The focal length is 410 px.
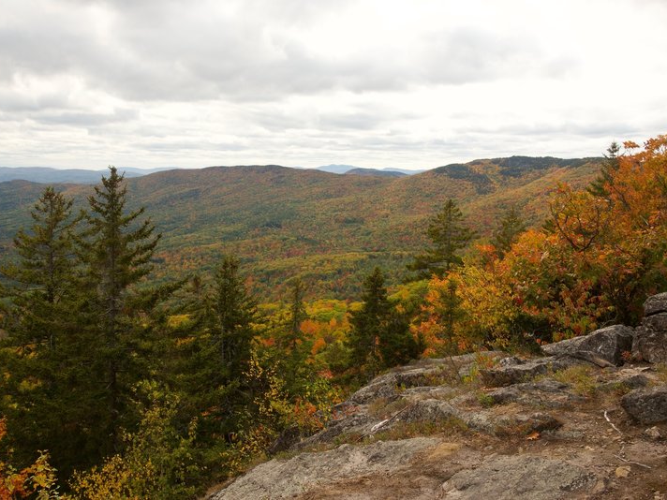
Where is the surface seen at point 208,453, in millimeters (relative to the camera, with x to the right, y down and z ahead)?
(-5441, 8877, 17741)

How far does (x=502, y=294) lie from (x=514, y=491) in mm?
10312

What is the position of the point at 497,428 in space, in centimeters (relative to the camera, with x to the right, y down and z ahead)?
(337, 366, 839)

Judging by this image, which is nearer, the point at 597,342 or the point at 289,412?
the point at 597,342

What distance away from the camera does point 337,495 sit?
7.62 metres

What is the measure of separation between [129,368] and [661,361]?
2069 centimetres

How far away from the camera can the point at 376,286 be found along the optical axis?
99.0 feet

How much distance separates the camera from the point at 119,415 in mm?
19366

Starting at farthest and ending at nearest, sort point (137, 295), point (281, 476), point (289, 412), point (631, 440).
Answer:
1. point (137, 295)
2. point (289, 412)
3. point (281, 476)
4. point (631, 440)

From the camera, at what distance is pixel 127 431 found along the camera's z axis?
65.0 ft

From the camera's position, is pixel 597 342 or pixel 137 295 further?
pixel 137 295

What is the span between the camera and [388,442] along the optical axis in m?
9.39

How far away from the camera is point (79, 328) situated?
19.2m

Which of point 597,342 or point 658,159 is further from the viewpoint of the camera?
point 658,159

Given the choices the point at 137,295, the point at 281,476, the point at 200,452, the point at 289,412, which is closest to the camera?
the point at 281,476

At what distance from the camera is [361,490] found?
764 centimetres

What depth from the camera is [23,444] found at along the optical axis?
18.3 m

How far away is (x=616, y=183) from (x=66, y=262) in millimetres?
32940

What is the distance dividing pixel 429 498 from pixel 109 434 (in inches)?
716

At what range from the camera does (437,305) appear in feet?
102

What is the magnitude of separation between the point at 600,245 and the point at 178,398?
16.6 m

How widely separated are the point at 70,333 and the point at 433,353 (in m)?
21.3

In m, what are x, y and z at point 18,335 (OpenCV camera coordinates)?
(-16.24, 4.43, 20.94)
